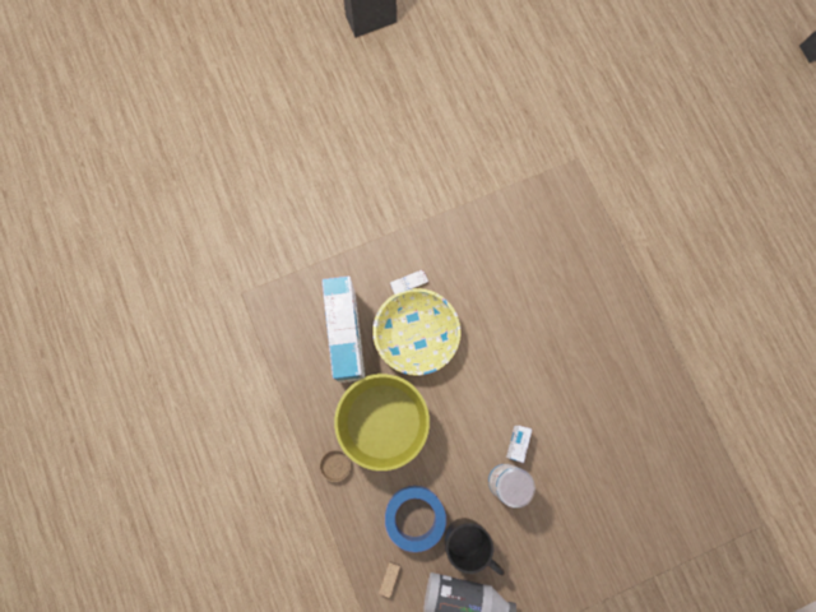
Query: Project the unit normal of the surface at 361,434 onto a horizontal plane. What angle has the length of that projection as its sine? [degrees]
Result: 0 deg.
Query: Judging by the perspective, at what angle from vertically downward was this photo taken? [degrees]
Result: 11 deg.
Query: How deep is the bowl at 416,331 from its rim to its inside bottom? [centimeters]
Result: 5.1 centimetres.
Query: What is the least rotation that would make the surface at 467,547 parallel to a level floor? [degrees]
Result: 1 deg.
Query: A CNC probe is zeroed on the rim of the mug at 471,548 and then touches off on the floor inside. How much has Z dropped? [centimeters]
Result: 9.1 centimetres.
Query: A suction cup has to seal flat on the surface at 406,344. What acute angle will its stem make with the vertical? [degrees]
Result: 0 deg.
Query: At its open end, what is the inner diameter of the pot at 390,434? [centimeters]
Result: 15.9 centimetres.
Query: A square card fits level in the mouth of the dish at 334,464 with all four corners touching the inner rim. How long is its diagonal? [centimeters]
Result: 5.6 centimetres.
